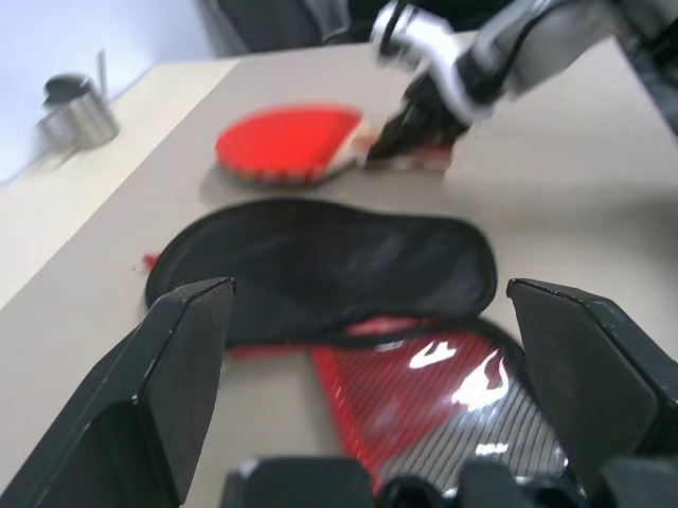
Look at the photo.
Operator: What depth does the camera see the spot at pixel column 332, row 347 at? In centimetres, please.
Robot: It's about 29.5 centimetres away.
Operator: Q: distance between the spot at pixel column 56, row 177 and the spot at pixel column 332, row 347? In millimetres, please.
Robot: About 557 millimetres.
